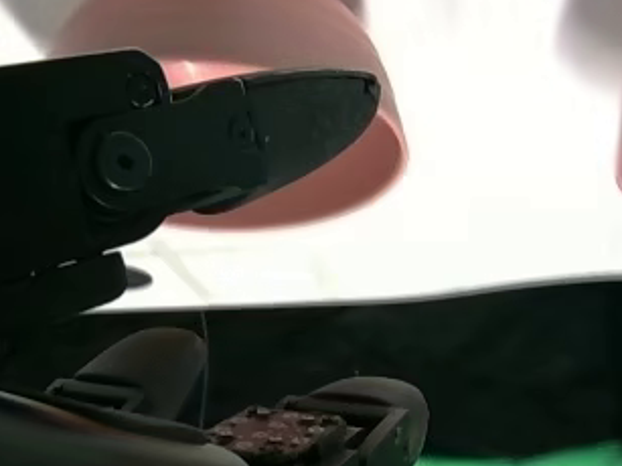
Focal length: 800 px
[request] Is it the case that the point at (114, 193) is closer to the camera than the point at (566, 398)?
A. No
B. Yes
[reply] B.
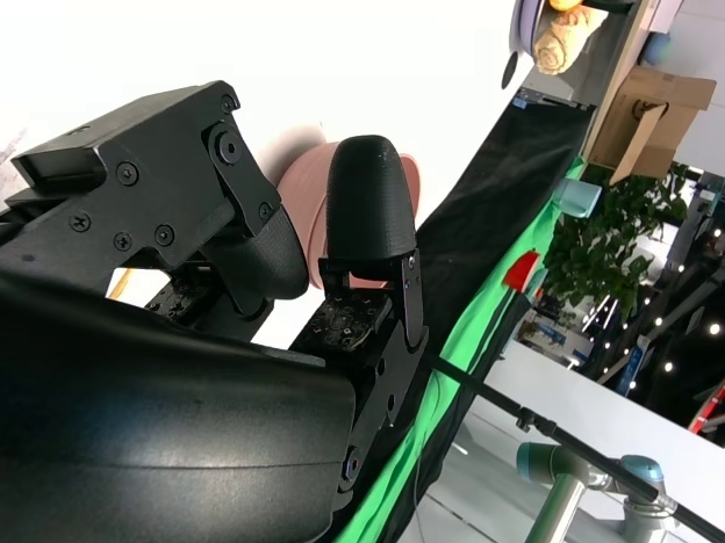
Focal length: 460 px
[request] Is it the case that the point at (669, 131) is closer to the camera than the point at (472, 74)?
A. Yes
B. No
[reply] B.
